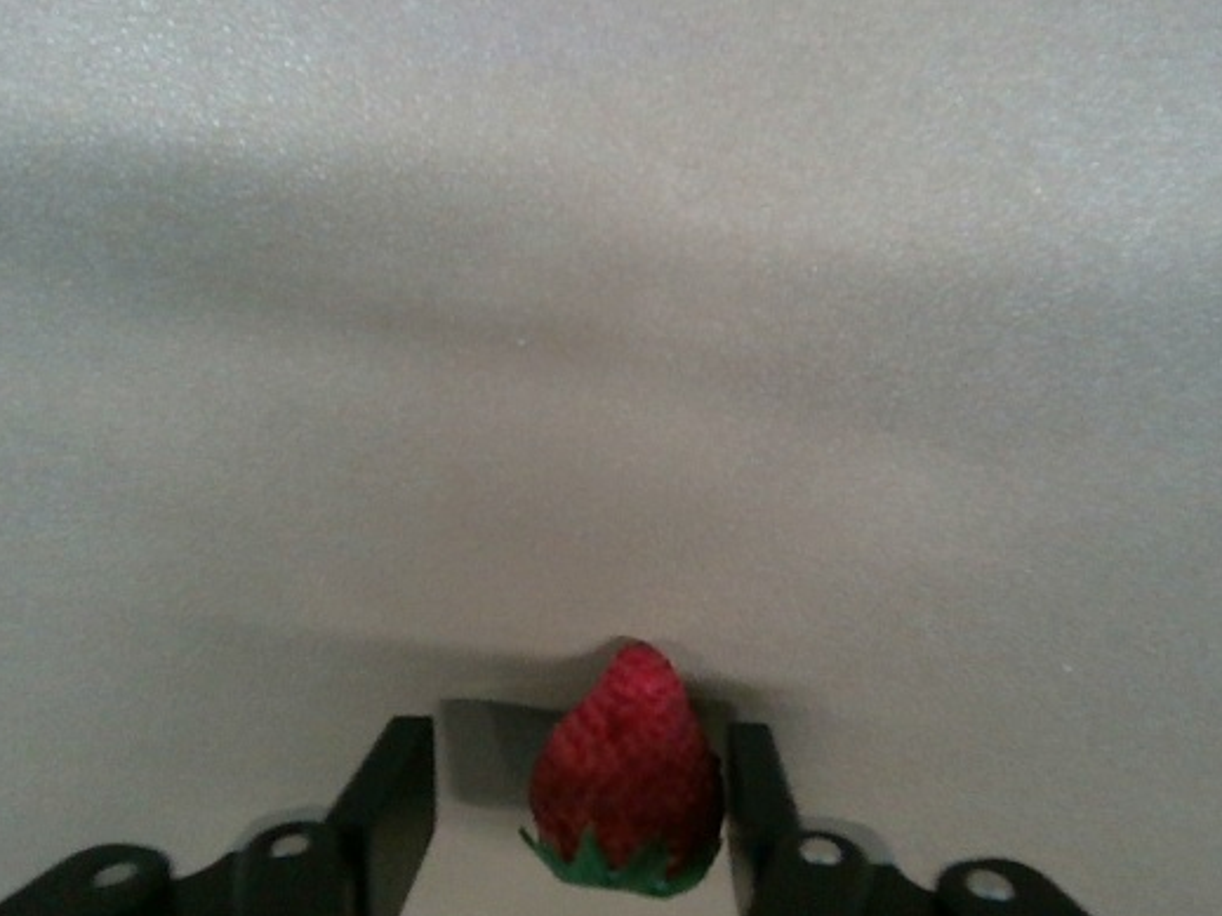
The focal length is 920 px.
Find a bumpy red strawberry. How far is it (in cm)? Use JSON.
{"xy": [625, 787], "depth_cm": 13.5}
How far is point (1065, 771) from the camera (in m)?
0.156
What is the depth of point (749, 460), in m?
0.145
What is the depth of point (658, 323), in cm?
14.0
